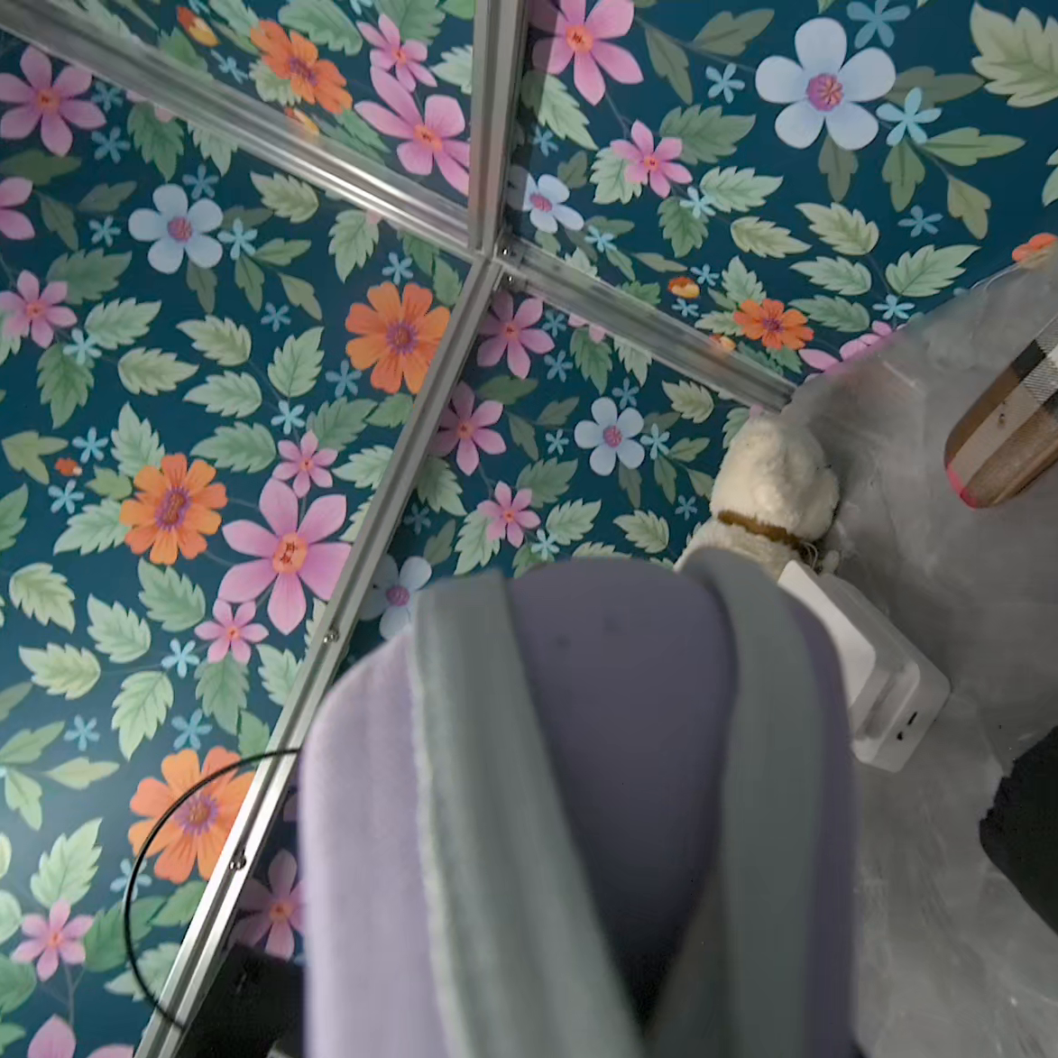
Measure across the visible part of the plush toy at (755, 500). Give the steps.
Physical size ≈ 10.0 cm
Opposite edges: (714, 482), (826, 531)
Size in pixels = √((826 − 714)² + (531 − 482)²) = 122 px
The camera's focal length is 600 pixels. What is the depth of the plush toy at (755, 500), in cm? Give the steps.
Distance = focal length × physical size ÷ size in pixels = 600 × 10.0 ÷ 122 = 49.2 cm
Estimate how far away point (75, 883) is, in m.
0.56
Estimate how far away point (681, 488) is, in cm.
73.9
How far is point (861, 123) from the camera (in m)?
0.39
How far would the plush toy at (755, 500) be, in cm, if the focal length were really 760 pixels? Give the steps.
Distance = focal length × physical size ÷ size in pixels = 760 × 10.0 ÷ 122 = 62.3 cm
